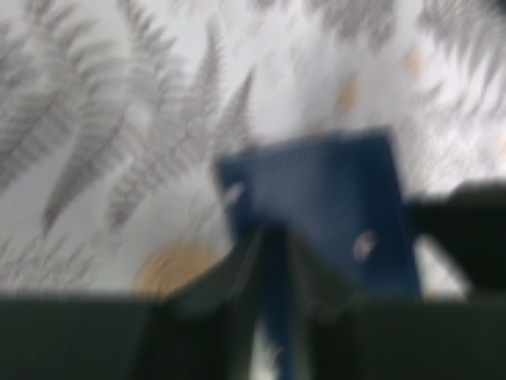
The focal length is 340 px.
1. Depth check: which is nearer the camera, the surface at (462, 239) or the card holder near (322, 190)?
The surface at (462, 239).
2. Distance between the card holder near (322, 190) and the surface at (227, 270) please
7.1cm.
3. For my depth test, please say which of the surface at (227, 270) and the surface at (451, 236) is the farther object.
The surface at (451, 236).
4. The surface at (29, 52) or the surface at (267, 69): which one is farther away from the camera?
The surface at (267, 69).
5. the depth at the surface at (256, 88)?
16.4cm.
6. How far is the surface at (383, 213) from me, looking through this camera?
15.4cm.
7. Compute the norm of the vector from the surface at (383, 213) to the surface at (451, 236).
3.3cm.
